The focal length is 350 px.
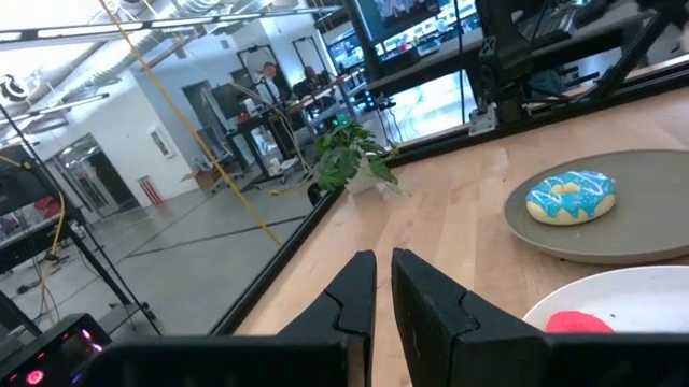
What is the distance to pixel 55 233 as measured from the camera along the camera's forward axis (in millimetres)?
2131

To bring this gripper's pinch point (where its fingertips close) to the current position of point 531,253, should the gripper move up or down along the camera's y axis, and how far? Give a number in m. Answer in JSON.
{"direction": "down", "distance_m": 0.038}

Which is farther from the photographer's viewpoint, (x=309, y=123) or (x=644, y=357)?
(x=309, y=123)

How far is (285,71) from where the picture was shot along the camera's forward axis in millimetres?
4673

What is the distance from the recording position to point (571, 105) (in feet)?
2.023

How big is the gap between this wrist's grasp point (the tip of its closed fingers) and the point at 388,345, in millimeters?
249

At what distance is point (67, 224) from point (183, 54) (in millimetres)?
3094

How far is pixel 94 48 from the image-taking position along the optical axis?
13.773 feet

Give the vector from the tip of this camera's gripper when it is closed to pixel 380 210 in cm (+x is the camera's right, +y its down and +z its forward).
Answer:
(4.7, 0.3, 49.9)

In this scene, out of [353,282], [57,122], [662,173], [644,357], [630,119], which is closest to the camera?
[644,357]

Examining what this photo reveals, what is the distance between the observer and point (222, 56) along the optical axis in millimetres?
4668

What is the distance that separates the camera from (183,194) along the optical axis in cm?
503.1

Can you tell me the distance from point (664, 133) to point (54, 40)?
4977 millimetres

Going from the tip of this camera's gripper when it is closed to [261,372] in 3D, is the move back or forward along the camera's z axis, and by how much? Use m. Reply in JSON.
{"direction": "back", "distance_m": 0.075}

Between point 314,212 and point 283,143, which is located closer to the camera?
point 314,212

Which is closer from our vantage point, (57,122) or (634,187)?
(634,187)

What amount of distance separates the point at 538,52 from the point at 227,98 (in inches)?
162.34

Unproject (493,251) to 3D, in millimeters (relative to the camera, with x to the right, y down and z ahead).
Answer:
(161, 59, 384)

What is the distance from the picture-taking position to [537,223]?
1.267 feet

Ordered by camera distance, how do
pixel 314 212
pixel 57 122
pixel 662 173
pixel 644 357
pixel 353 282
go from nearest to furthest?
pixel 644 357 → pixel 353 282 → pixel 662 173 → pixel 314 212 → pixel 57 122

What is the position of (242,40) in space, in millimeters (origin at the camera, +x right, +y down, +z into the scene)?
(-1411, -2120, 4669)

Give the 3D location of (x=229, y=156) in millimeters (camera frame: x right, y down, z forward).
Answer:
(-1554, -543, 4598)

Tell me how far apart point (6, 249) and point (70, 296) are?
66.66 inches

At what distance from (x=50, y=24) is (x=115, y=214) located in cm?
227.9

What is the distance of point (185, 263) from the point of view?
3156 mm

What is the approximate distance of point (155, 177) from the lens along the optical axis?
15.635 feet

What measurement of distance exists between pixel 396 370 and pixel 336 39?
4663mm
